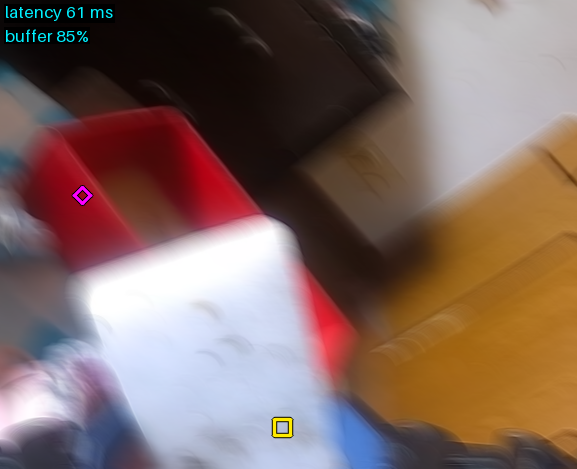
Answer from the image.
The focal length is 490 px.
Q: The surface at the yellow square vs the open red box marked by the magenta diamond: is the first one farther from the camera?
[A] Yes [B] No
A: [B]
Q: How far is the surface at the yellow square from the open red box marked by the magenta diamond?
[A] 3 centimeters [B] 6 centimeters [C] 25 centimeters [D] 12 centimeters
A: [C]
